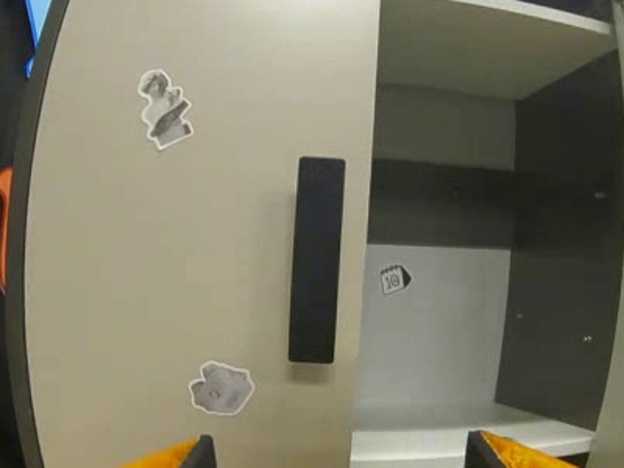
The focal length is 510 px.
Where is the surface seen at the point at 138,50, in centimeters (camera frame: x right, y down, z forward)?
(-12.8, -14.8, 32.2)

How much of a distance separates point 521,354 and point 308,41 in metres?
0.505

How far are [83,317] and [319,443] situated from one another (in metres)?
0.196

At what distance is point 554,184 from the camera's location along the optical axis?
20.63 inches

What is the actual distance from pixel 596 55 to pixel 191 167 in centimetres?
40.7

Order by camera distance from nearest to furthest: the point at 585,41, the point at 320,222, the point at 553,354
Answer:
the point at 320,222 < the point at 585,41 < the point at 553,354

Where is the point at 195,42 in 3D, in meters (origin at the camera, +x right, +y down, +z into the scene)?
(-0.085, -0.153, 0.325)

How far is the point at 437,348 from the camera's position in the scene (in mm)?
653

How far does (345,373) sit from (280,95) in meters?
0.222

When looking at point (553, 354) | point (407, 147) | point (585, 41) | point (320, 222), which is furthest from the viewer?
point (407, 147)

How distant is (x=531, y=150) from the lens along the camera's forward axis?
586 millimetres

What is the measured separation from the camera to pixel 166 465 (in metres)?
0.130

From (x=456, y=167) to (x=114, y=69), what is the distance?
46.6cm

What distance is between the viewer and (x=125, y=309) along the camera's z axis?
12.76 inches

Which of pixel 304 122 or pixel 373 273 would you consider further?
pixel 373 273

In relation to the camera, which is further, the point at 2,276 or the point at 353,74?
the point at 2,276

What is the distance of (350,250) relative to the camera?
0.330m

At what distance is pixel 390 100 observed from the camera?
0.633 meters

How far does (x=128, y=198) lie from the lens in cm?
32.3

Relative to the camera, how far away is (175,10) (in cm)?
32.3

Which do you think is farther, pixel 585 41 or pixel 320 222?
pixel 585 41

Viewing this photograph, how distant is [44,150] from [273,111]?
16.9 cm

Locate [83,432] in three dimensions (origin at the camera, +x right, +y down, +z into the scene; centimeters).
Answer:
(-17.6, 17.0, 32.3)
